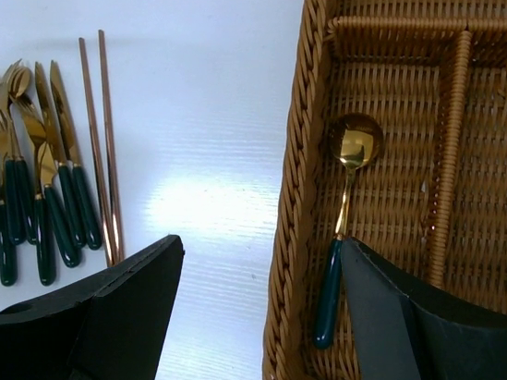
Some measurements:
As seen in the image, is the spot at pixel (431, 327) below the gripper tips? yes
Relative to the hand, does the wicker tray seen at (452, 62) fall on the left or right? right
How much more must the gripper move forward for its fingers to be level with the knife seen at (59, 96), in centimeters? 22.4 cm
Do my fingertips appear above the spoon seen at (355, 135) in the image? no
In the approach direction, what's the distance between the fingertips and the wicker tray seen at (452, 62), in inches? 5.6 in
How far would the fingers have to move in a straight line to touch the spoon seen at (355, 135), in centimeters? 16.4 cm
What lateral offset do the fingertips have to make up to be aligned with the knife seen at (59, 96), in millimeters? left: 209 mm
